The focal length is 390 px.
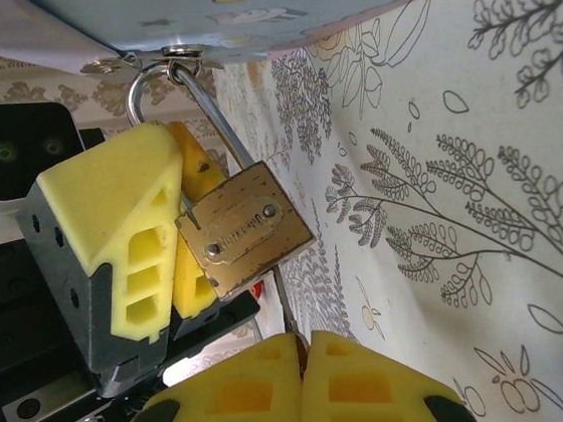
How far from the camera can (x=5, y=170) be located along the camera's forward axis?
0.160 meters

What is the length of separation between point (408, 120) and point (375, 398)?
0.055 meters

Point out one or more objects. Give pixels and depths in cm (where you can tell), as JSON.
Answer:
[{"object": "key", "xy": [291, 314]}, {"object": "small brass padlock", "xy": [243, 226], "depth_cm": 9.8}]

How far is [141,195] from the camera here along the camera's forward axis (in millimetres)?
100

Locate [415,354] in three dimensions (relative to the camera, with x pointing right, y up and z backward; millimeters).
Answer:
(34, -36, -98)

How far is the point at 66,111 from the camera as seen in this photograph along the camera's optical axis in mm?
184

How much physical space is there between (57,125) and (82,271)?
108mm

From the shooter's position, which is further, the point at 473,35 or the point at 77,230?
the point at 77,230

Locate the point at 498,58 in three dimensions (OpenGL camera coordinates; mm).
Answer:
(31, 22, -55)

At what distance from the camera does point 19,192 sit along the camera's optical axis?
161 millimetres

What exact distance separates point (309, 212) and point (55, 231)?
0.101 meters

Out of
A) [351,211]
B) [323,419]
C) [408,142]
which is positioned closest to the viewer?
[323,419]

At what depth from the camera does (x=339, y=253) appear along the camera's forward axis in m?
0.145

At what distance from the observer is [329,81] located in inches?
4.85

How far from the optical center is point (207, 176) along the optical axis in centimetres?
10.9

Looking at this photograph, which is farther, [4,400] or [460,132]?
[4,400]

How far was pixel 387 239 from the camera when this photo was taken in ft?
0.336
